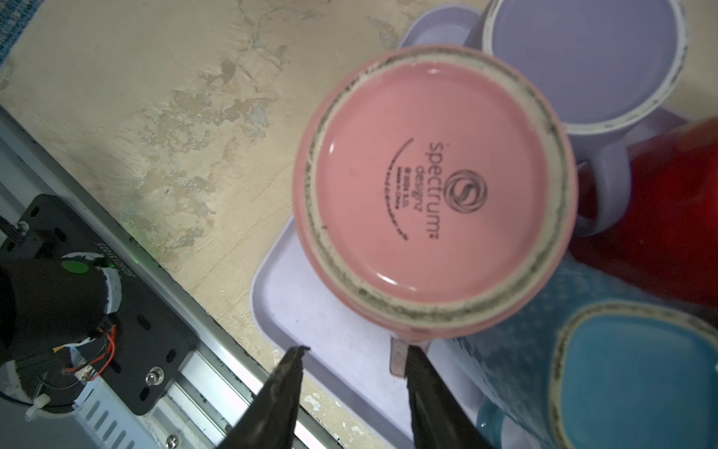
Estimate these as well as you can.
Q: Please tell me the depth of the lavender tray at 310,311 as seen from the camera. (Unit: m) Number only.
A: 0.190
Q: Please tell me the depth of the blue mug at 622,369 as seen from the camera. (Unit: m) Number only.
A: 0.074
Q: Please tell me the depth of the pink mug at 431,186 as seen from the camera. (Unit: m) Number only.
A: 0.075
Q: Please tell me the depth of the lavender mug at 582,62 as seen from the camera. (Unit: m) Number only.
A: 0.099
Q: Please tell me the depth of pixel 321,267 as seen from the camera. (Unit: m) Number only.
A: 0.075
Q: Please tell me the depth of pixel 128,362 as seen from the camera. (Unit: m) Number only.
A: 0.200
